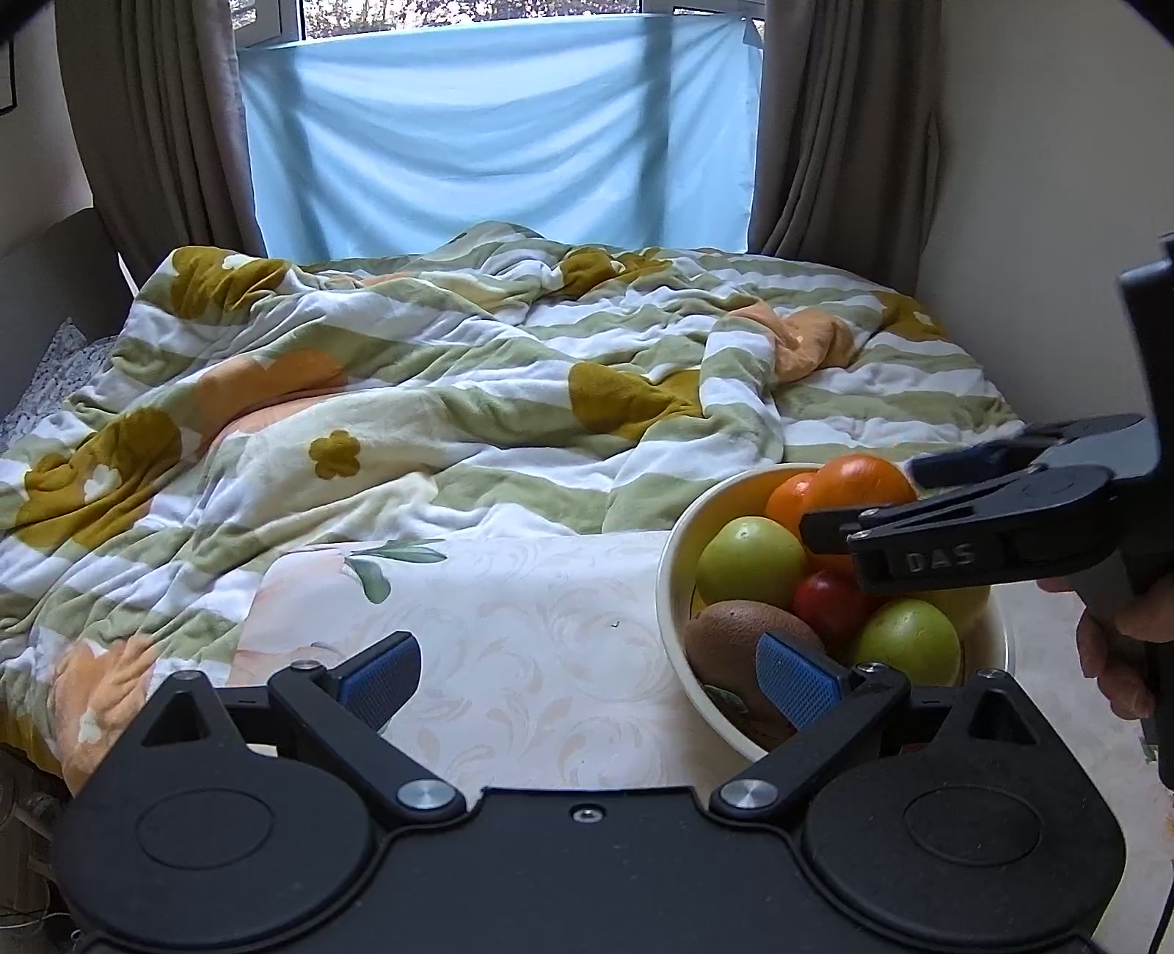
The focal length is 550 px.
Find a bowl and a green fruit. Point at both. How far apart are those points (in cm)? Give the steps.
Bowl: pixel (743, 494), depth ≈ 29.8 cm
Green fruit: pixel (756, 558), depth ≈ 23.9 cm
Difference in the image plane ≈ 3.2 cm
Depth difference = 29.8 - 23.9 = 5.9 cm
Distance = sqrt(difference in the image plane^2 + depth difference^2) = sqrt(3.2^2 + 5.9^2) = 6.7 cm
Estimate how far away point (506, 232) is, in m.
1.083
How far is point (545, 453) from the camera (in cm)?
64.6
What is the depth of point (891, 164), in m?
0.988
